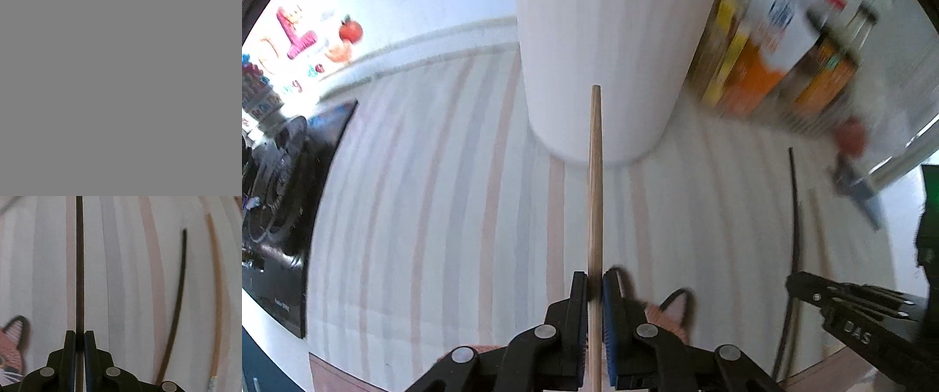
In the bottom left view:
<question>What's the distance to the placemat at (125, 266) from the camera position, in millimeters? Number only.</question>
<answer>200</answer>
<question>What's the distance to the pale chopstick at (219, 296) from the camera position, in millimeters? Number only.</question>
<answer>206</answer>
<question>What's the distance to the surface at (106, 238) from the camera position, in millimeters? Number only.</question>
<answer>202</answer>
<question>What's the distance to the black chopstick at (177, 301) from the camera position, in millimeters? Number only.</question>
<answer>202</answer>
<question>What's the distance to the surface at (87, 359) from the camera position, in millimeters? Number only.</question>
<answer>87</answer>
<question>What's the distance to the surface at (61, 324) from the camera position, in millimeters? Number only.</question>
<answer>191</answer>
